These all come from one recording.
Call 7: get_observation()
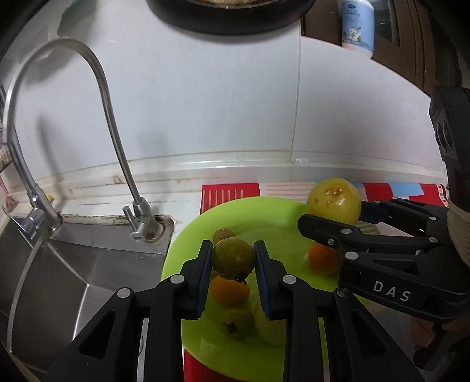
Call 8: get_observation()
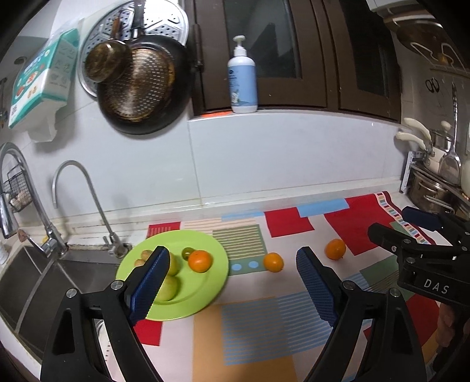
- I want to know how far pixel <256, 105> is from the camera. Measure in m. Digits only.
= 0.361
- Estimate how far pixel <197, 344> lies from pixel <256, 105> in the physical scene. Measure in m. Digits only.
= 0.456
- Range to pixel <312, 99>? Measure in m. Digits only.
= 0.403
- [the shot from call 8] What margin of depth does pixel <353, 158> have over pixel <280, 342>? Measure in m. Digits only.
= 0.242
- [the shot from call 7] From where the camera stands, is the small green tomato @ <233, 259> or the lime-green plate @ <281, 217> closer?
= small green tomato
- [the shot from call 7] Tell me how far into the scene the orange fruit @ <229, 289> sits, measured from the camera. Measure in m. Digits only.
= 0.140
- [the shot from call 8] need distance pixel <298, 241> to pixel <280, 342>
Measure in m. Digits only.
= 0.218
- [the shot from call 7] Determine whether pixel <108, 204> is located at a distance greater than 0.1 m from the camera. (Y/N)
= Y.
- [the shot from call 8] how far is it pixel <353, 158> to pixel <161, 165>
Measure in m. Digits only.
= 0.507
